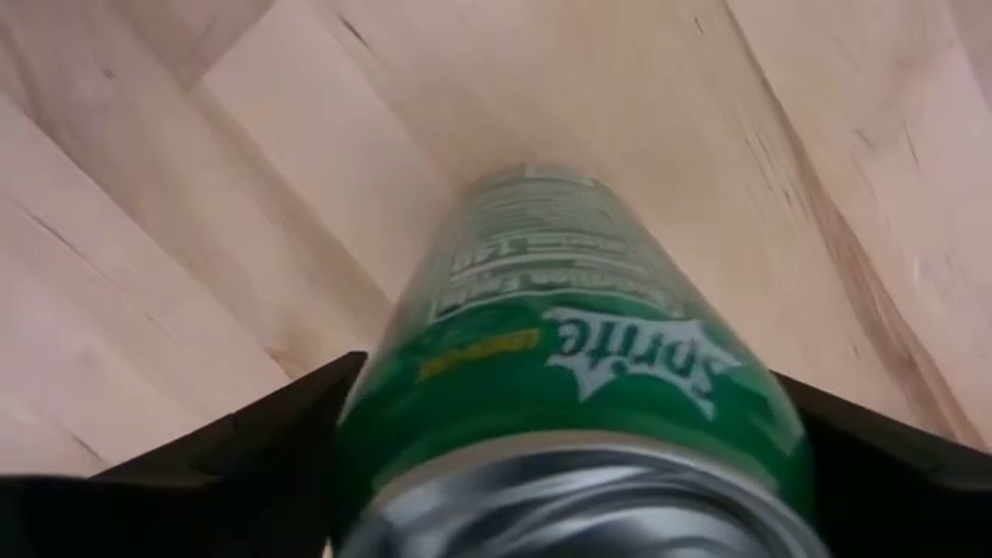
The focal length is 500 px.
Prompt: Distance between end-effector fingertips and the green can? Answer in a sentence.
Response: The gap between the jaw tips and the green can is about 51 mm.

